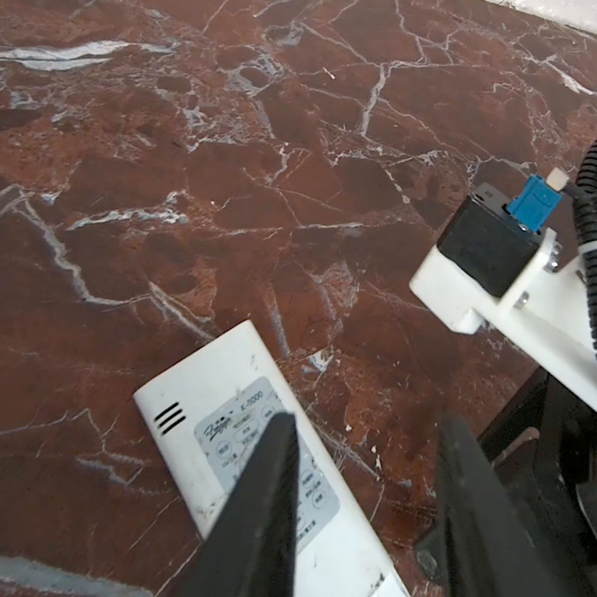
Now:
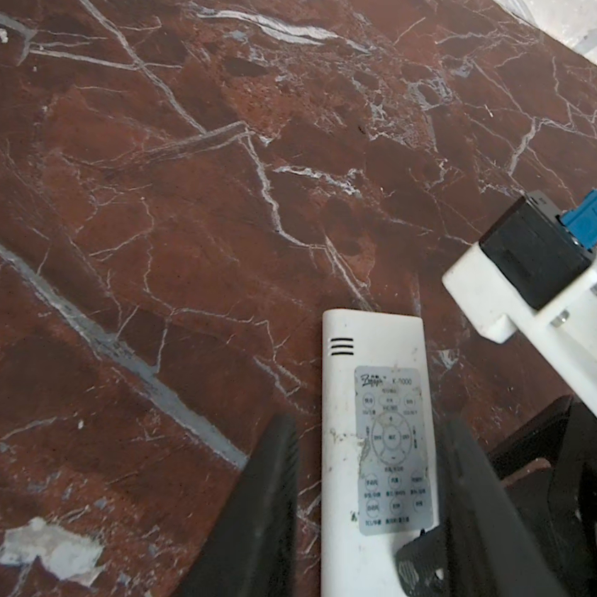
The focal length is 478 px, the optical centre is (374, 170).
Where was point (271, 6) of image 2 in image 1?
[32, 33]
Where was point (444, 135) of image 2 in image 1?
[280, 116]
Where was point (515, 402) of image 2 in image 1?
[403, 375]
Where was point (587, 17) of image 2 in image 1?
out of view
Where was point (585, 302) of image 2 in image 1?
moved
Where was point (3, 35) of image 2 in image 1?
out of view
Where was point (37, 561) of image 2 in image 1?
out of view
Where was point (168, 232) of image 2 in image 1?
out of view
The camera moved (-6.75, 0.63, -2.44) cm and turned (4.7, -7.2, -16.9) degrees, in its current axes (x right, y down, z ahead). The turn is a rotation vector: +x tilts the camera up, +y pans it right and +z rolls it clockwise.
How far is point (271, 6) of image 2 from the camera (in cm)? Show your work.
In image 1: (32, 33)
Lens distortion: small, but non-square pixels can throw off triangulation
Depth ≈ 34.2 cm
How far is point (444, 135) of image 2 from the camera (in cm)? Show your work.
In image 1: (280, 116)
Lens distortion: small
Corrected for the turn = (280, 116) rotated by (-4.7, 7.2, 16.9) degrees = (354, 140)
Disparity in x = 354 - 444 = -90 px
Pixels from centre = 354 - 374 = -20 px
Depth = (focal length · move right - pixels from centre · move ahead) / disparity = (478 · (-6.75) - (-20) · (-2.44)) / (-90) = (-3226.5 - 48.8) / (-90) = -3275.3 / (-90) = 36.4 cm
